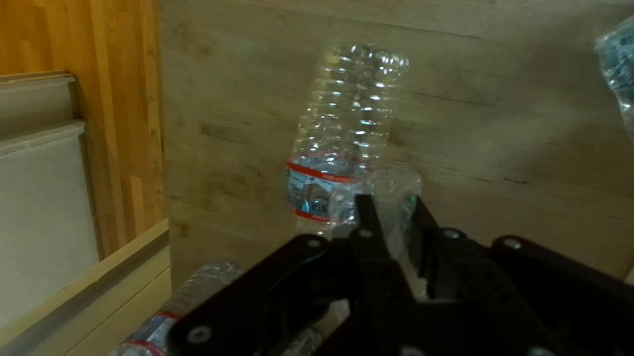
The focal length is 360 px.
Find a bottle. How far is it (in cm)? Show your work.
Location: (346, 117)
Opposite edges: (298, 127), (381, 152)
Size in pixels = sqrt((381 - 298)**2 + (152 - 127)**2) = 87 px
Actual size ~ 6.8 cm
Depth = focal length * actual size / size in pixels = 360 * 6.8 / 87 = 28.1 cm
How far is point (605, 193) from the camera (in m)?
0.277
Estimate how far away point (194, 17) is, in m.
0.323
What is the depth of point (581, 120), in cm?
26.5
